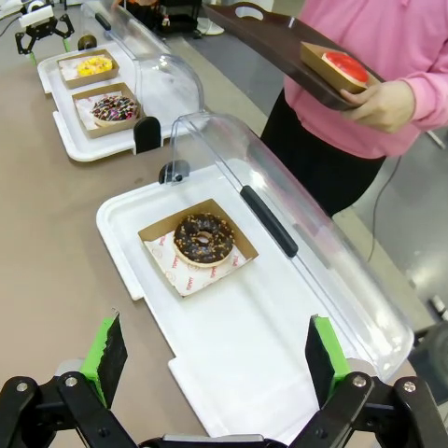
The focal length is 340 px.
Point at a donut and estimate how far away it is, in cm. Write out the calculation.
Pixel: (203, 237)
Endpoints: (174, 240), (233, 240)
Apparent size = 233 - 174 = 59 px
True size ≈ 9.2 cm
Distance from the camera = focal length × true size / apparent size = 340 × 9.2 / 59 = 53.0 cm
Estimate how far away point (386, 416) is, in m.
0.081
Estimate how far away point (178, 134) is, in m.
0.488
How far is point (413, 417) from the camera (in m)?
0.069
